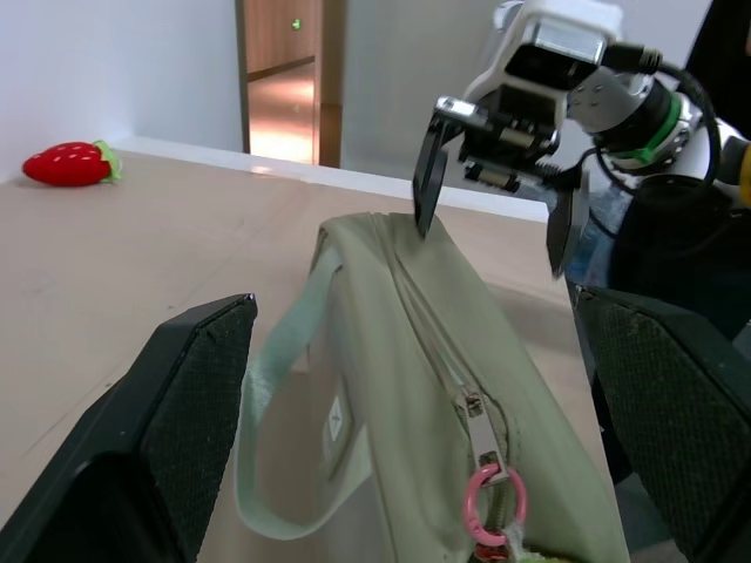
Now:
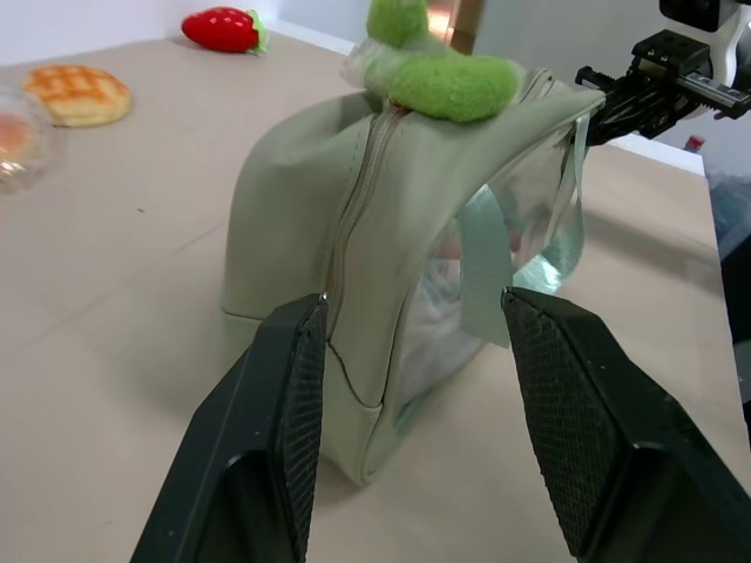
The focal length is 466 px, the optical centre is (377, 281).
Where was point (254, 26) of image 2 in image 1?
[103, 157]
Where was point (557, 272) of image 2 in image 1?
hidden
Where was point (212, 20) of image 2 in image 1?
[56, 158]
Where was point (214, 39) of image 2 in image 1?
[60, 176]
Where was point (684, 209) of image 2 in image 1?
[538, 263]
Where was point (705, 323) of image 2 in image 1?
[567, 382]
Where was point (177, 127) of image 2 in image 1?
[21, 289]
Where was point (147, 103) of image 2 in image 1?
out of view
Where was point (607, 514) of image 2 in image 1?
on the gripper
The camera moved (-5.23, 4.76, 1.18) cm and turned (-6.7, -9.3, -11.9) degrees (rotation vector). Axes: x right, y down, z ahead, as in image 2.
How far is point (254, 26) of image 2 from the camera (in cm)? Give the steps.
In image 1: (103, 157)
Lens distortion: small
Corrected for the turn = (103, 157) rotated by (6.7, 9.3, 11.9) degrees = (222, 63)
Disparity in y = 63 − 26 = 37 px
Pixels from centre = 63 − 281 = -218 px
Depth = (focal length × move down − pixels from centre × move ahead) ÷ disparity = (466 × 4.76 − (-218) × 1.18) ÷ 37 = (2218.16 − (-257.24)) ÷ 37 = 2475.4 ÷ 37 = 66.9 cm
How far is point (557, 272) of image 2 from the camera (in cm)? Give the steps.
In image 1: hidden, so can't triangulate
Depth ≈ 28.9 cm
